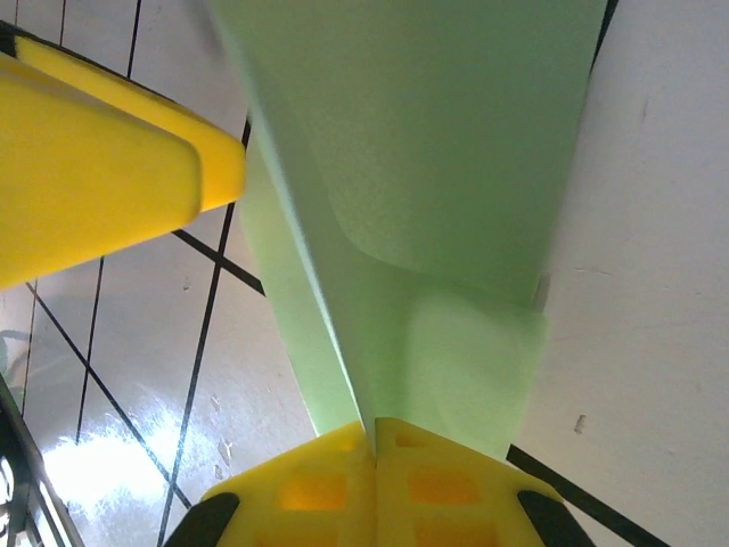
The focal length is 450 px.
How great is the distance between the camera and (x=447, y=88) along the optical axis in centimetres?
10.1

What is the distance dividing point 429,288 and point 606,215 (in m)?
0.040

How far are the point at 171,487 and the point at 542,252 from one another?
0.585 feet

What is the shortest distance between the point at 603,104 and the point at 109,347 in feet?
0.765

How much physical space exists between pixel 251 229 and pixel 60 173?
0.271 feet

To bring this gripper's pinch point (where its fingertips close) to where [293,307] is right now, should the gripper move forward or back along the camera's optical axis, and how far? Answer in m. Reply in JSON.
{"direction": "forward", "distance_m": 0.044}

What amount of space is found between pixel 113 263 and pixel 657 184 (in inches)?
8.92

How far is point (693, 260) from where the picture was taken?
74 mm

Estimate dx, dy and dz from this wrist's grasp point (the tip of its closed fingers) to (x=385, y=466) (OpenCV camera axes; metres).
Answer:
(0.001, -0.005, -0.023)

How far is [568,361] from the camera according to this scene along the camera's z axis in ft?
0.284

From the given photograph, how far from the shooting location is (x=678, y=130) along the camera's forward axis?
2.95 inches

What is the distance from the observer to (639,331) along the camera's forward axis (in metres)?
0.079

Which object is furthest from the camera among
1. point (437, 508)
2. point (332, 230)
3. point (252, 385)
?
point (252, 385)

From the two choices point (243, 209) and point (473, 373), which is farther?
point (243, 209)

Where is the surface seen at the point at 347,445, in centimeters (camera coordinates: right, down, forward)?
(-0.3, 2.9, 7.8)

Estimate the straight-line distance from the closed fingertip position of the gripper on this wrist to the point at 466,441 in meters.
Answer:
0.023

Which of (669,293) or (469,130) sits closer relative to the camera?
(669,293)

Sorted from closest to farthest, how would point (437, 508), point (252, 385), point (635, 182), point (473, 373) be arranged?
1. point (437, 508)
2. point (635, 182)
3. point (473, 373)
4. point (252, 385)

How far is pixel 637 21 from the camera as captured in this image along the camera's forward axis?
78 mm

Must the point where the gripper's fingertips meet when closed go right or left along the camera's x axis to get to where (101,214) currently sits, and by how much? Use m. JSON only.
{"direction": "left", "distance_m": 0.045}

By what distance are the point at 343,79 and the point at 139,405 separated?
17.0 centimetres

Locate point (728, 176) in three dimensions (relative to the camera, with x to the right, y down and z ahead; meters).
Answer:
(0.058, -0.016, 0.071)

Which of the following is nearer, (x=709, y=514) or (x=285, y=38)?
(x=709, y=514)

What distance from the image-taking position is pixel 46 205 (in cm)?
6.6

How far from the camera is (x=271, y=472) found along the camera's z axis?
2.73 inches

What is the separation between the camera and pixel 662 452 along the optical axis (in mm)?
77

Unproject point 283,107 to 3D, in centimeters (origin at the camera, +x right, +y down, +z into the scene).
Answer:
(-2.5, -5.3, 13.9)
